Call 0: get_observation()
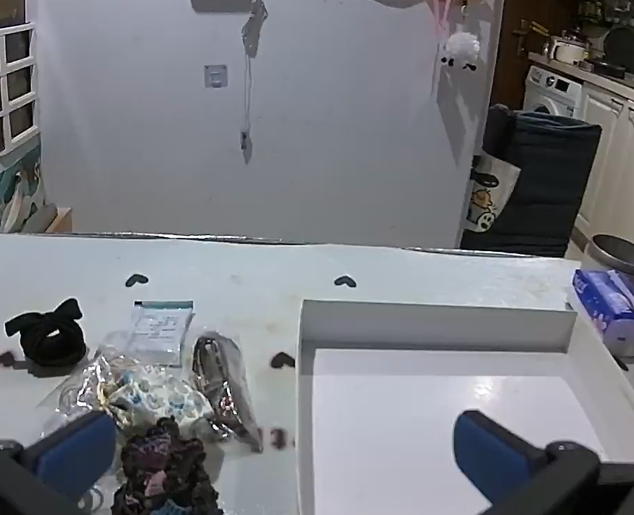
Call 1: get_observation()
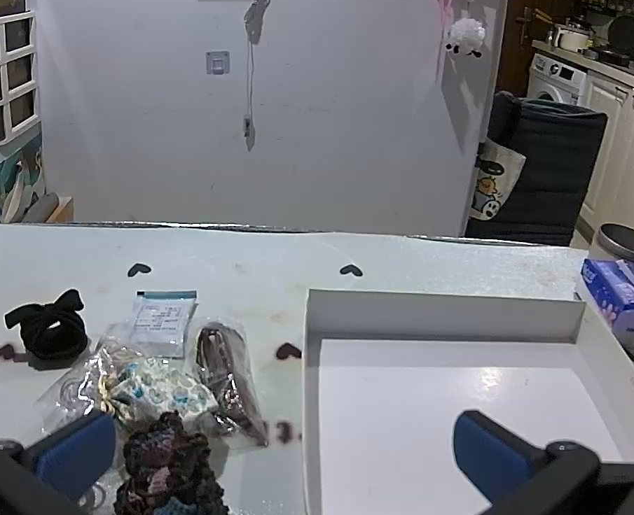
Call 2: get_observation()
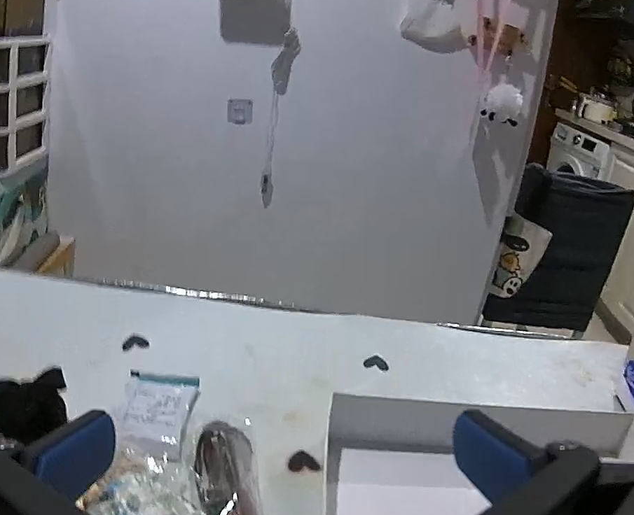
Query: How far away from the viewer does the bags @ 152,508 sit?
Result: roughly 27.1 cm
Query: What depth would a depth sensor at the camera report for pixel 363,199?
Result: roughly 120.9 cm
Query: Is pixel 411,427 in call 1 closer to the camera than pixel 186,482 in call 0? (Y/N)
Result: N
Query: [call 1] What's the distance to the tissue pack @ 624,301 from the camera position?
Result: roughly 51.9 cm
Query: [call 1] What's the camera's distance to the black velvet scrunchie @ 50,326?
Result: roughly 44.8 cm
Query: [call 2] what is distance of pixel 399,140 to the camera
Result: roughly 115.2 cm
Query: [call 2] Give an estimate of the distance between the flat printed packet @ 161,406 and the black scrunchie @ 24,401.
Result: roughly 12.1 cm
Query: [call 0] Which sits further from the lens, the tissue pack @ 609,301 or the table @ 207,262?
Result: the table
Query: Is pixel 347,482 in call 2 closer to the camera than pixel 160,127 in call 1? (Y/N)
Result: Y
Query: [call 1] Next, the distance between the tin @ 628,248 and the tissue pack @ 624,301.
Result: roughly 19.3 cm
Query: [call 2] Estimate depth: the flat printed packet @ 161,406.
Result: roughly 42.6 cm
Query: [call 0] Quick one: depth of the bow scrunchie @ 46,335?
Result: roughly 45.1 cm
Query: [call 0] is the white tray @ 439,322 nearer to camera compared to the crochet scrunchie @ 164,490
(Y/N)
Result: N
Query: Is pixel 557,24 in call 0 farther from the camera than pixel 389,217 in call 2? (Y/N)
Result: Y
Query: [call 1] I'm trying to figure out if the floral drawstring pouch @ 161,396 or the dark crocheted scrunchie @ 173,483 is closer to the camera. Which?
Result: the dark crocheted scrunchie
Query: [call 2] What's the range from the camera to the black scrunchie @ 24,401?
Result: roughly 35.7 cm
